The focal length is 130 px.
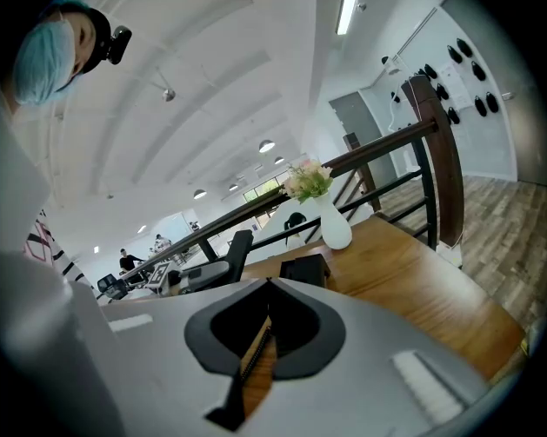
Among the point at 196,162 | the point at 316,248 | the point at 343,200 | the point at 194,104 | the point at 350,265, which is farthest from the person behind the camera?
the point at 196,162

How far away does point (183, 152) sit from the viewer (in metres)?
3.54

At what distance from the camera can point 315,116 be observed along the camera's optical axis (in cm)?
260.6

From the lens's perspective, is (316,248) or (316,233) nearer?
(316,248)

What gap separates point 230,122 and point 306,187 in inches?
172.64

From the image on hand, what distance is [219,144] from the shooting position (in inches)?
161.88

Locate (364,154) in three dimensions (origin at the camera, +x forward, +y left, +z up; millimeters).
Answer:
(522, -439, 304)

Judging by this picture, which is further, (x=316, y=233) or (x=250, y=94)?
(x=250, y=94)

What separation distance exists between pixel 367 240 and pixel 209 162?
566.8 centimetres

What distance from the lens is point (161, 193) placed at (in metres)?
4.19

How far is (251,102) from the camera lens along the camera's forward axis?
2995 millimetres

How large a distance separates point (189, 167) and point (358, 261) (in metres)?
5.74

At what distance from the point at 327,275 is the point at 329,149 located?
3617 mm

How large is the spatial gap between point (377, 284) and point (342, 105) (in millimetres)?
3724

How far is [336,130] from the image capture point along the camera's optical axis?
8.305 feet

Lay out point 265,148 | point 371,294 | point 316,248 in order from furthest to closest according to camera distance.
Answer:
point 265,148
point 316,248
point 371,294

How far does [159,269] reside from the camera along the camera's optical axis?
8.75 inches

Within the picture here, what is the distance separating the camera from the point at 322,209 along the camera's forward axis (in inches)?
17.52

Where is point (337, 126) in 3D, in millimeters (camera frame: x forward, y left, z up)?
(2492, -1500, 2111)

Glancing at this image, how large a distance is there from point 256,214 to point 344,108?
3489mm

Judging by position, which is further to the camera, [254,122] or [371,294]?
[254,122]

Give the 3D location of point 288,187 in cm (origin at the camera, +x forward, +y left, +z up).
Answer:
(39.6, -4.6, 9.6)

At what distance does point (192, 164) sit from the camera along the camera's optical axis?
170.61 inches
